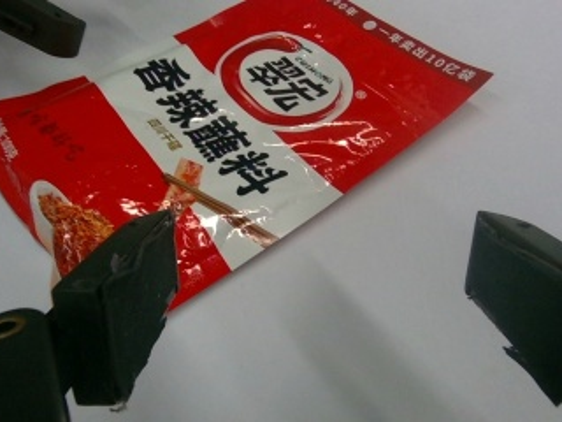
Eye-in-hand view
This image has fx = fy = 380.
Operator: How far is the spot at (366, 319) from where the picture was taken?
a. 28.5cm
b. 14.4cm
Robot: b. 14.4cm
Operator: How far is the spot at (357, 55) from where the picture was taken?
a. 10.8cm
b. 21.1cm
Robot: b. 21.1cm
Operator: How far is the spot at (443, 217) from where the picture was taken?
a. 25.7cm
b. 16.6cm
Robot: b. 16.6cm
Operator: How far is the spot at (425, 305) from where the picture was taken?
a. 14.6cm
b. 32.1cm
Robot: a. 14.6cm
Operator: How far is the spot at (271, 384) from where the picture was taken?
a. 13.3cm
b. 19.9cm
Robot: a. 13.3cm
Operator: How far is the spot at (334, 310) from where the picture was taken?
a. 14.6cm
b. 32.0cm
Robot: a. 14.6cm
